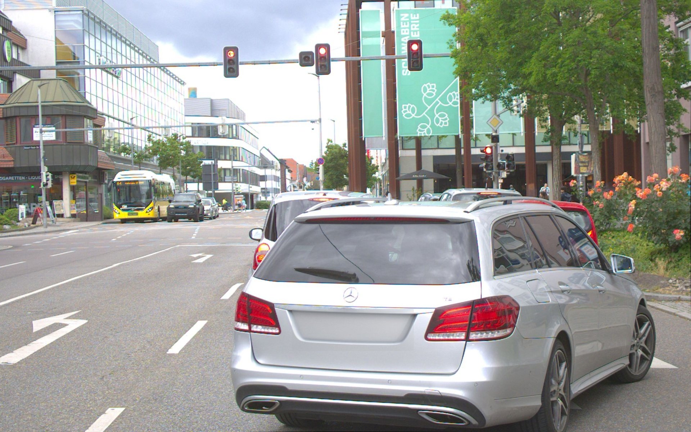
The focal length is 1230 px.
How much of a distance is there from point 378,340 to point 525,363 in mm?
804

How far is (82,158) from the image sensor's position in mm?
78920

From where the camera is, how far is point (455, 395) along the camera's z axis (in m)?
6.36

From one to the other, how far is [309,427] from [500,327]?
1575 millimetres

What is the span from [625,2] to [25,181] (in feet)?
176

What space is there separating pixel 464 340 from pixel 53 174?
76121 millimetres

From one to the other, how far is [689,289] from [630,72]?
1023 cm

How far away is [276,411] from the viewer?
6904 mm

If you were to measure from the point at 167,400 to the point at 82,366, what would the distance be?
86.3 inches

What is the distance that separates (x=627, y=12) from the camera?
30.2 metres

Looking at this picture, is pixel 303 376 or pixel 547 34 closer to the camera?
pixel 303 376

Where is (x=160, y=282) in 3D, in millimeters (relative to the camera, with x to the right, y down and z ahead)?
(-3063, 1181, 20664)

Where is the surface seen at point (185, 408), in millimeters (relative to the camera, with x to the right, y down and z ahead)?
(-1140, 1406, 8889)

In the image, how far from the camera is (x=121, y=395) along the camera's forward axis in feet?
30.7

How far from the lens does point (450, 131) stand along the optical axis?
71292 millimetres

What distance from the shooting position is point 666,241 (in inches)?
828

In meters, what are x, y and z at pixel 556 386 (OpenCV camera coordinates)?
(1.23, 1.00, 7.09)

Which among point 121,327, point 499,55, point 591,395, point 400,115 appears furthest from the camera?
point 400,115

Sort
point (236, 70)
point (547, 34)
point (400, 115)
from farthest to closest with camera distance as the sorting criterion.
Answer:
point (400, 115), point (236, 70), point (547, 34)

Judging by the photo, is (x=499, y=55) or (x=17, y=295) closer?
(x=17, y=295)

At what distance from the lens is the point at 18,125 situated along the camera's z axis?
79.8 metres

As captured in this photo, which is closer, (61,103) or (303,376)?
(303,376)

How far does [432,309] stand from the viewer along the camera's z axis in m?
6.56
